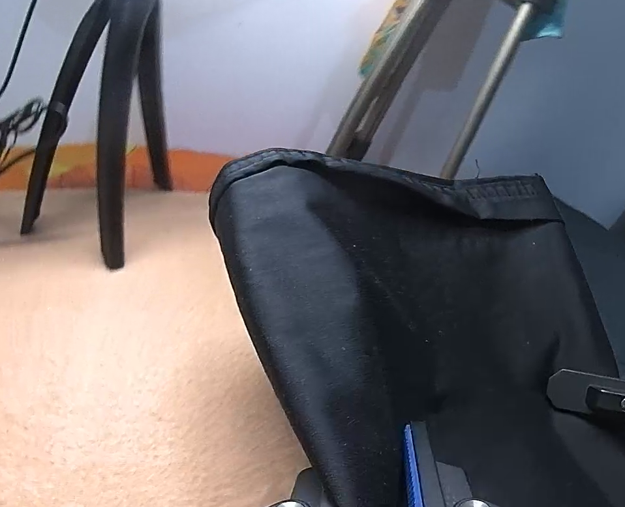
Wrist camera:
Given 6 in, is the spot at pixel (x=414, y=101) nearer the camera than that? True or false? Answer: False
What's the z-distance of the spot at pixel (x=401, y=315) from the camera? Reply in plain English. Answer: The spot at pixel (x=401, y=315) has a depth from the camera of 5.3 in.
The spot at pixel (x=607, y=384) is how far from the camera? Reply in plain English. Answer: In this image, the depth of the spot at pixel (x=607, y=384) is roughly 4.9 in.
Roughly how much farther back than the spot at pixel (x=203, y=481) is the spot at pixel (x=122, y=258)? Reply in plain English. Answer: Relative to the camera, the spot at pixel (x=122, y=258) is deeper than the spot at pixel (x=203, y=481) by 3.2 in.
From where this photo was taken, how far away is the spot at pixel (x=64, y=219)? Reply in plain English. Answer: The picture puts the spot at pixel (x=64, y=219) at a depth of 10.0 in.
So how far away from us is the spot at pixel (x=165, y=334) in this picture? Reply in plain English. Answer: The scene depth at the spot at pixel (x=165, y=334) is 8.1 in.
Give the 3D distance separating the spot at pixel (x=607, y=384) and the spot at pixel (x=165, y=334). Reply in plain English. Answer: The distance separating the spot at pixel (x=607, y=384) and the spot at pixel (x=165, y=334) is roughly 8.5 in.
